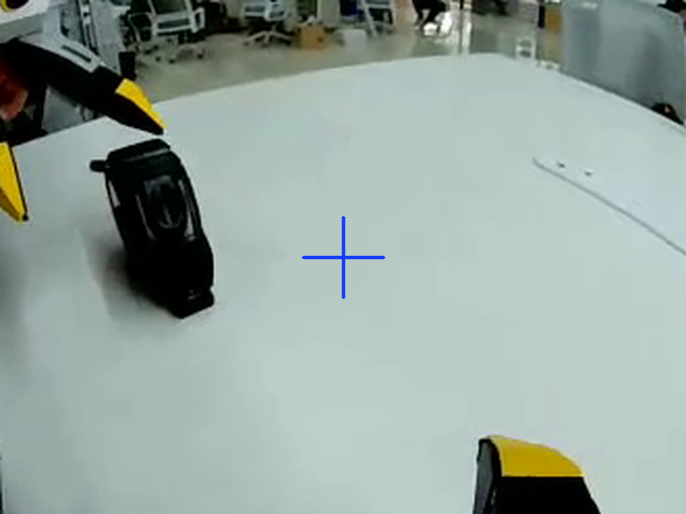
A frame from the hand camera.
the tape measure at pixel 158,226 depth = 22.7 cm
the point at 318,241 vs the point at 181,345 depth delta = 8.4 cm
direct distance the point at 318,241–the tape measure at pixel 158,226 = 11.9 cm
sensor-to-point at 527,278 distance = 28.5 cm
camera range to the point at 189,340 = 22.9 cm
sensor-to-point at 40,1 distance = 19.6 cm
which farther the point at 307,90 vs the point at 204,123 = the point at 307,90
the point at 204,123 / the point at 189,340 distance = 35.7 cm
